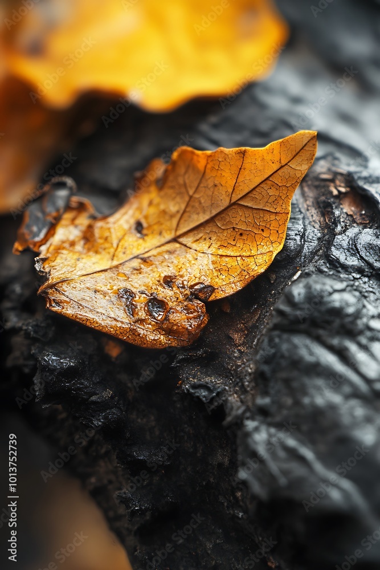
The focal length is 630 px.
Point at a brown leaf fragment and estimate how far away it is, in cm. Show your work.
Position in the image: (175, 242)
Edge pixels: (57, 310), (314, 155)
Span in pixels = √((314 − 57)² + (310 − 155)²) = 300 px
True span ≈ 5.8 cm
Distance = focal length × true span / span in pixels = 630 × 5.8 / 300 = 12.2 cm
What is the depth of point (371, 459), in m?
0.096
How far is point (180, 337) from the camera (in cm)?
11.9
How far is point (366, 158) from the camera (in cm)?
14.8
